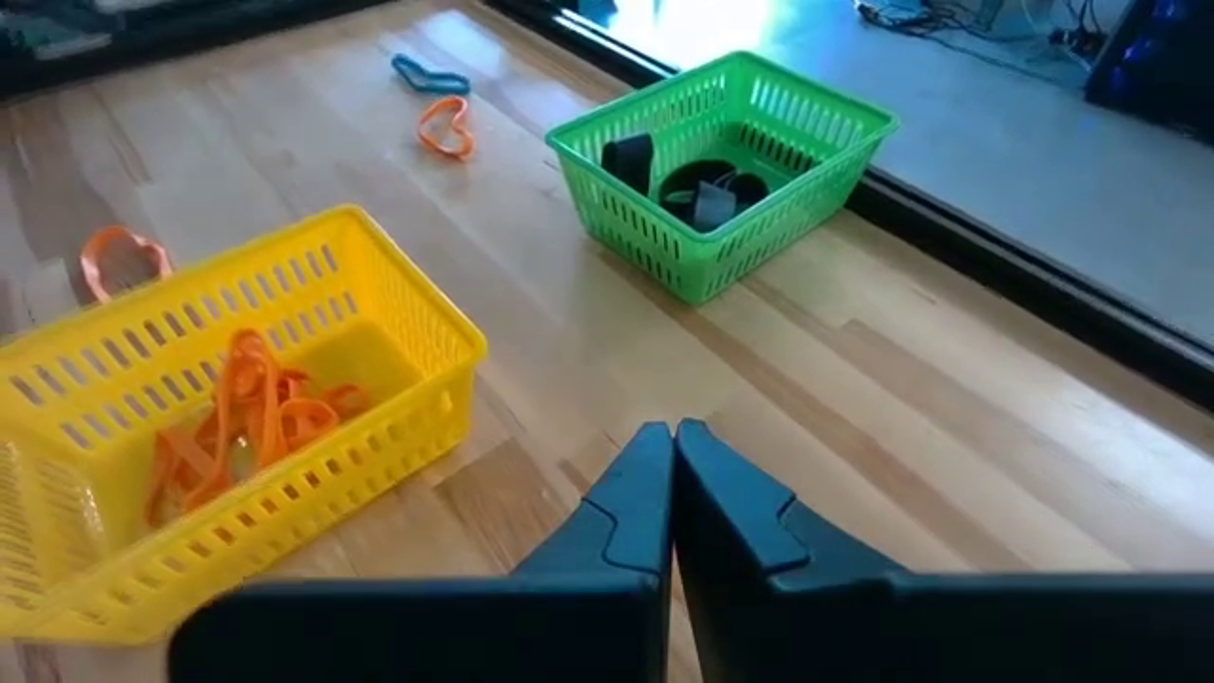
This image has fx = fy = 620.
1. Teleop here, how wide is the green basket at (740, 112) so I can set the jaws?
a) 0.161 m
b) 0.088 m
a
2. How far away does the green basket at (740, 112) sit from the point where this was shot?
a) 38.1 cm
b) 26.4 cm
a
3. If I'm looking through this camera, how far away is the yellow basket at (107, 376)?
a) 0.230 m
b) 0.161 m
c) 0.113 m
a
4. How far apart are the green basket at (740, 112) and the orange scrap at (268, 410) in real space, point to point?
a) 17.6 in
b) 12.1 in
b
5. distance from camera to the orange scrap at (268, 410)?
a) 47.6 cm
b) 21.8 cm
b
